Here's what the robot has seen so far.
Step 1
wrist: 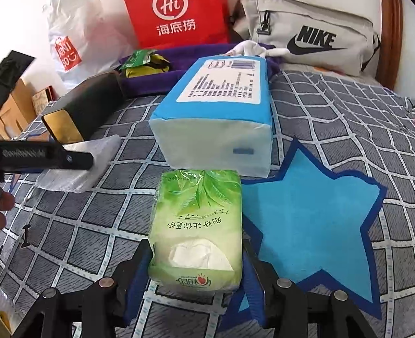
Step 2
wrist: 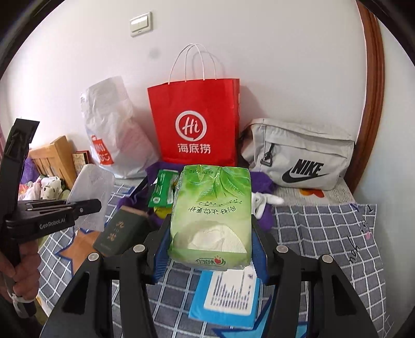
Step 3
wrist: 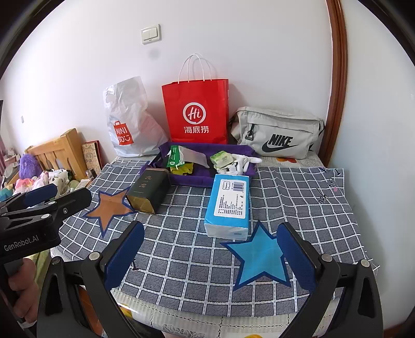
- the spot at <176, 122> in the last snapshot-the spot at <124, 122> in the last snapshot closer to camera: the spot at <124, 122> in the last snapshot
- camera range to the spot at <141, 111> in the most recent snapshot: 51.0 cm
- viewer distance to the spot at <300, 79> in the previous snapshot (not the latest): 36.6 cm
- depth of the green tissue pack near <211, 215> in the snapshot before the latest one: 10.4 cm
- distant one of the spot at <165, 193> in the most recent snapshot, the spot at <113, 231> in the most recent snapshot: the spot at <165, 193> in the most recent snapshot
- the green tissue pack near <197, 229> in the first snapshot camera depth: 10.9 cm
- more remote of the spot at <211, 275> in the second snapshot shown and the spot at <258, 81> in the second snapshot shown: the spot at <258, 81> in the second snapshot shown
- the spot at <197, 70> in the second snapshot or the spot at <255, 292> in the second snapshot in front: the spot at <255, 292> in the second snapshot
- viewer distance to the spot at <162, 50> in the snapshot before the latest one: 38.1 cm
